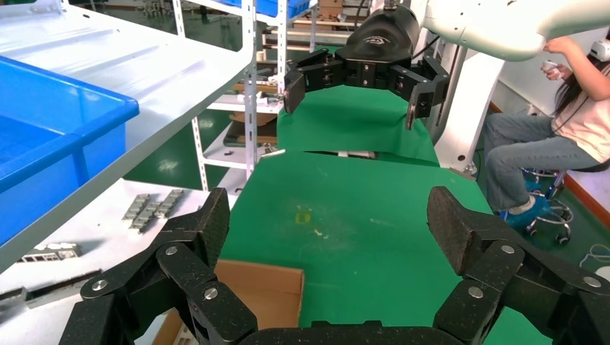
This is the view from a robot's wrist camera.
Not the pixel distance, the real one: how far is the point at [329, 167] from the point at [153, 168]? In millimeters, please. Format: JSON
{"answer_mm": 1731}

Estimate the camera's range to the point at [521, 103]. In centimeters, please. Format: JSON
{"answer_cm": 305}

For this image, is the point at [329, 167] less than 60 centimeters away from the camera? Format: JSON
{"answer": false}

